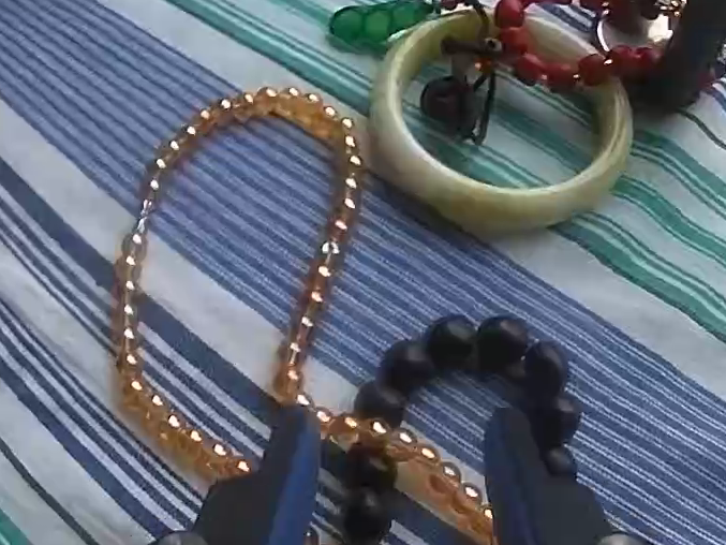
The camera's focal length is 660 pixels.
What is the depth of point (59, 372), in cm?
16.1
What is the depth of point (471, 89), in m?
0.19
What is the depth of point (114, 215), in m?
0.18
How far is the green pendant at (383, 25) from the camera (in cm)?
21.6
